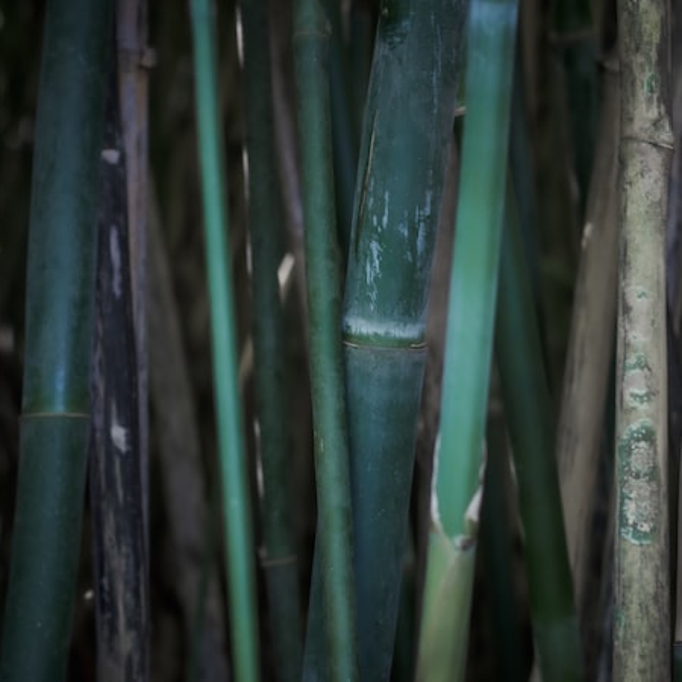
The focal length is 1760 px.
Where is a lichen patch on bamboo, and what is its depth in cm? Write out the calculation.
Location: (638, 482)
Edge pixels: (638, 420), (640, 543)
Apparent span = √((640 - 638)² + (543 - 420)²) = 123 px
Actual span ≈ 6.6 cm
Distance from the camera = focal length · actual span / apparent span = 1760 · 6.6 / 123 = 94.4 cm
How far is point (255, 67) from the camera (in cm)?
115.6
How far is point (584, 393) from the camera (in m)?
1.216
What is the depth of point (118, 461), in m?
1.172
